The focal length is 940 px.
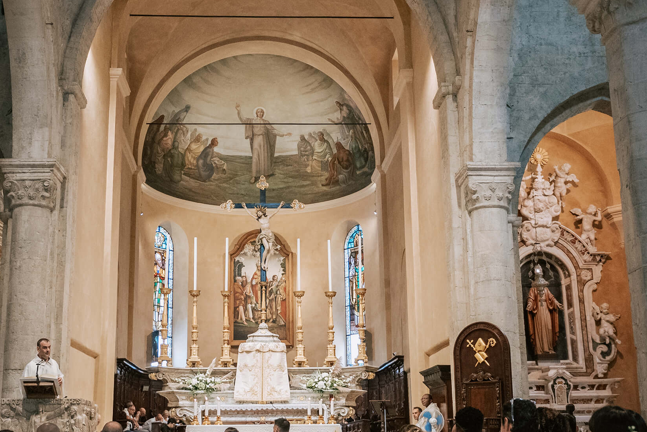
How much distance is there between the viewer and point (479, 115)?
12.8 m

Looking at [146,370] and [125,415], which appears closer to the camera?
[125,415]

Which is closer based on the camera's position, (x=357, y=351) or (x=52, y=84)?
(x=52, y=84)

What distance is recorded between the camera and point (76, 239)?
1364cm

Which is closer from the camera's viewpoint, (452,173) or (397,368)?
(452,173)

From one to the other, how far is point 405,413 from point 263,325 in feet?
10.4

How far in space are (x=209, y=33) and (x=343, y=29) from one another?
320 centimetres

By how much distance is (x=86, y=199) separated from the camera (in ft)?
48.5

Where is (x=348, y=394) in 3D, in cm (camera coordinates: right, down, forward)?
(56, 410, 2169)

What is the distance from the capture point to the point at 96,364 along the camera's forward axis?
15873 millimetres

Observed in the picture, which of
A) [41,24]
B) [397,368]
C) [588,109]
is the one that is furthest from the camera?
[397,368]

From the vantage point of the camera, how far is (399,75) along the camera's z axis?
58.9 ft

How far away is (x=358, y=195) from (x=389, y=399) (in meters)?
7.00

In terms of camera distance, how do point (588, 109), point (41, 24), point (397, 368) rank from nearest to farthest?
1. point (41, 24)
2. point (588, 109)
3. point (397, 368)

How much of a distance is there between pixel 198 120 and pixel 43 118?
13.0 metres

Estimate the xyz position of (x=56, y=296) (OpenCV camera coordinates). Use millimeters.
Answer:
(-3646, 1107, 12635)

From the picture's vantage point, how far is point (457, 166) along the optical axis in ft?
43.5

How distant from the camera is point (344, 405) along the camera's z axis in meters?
20.3

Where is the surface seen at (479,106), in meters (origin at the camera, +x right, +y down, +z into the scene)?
(2.08, -1.47, 12.76)

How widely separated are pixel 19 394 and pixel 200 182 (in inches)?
573

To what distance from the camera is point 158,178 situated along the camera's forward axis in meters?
24.7

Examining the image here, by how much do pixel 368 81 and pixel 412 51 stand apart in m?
4.60

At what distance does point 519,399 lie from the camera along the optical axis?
5.21m
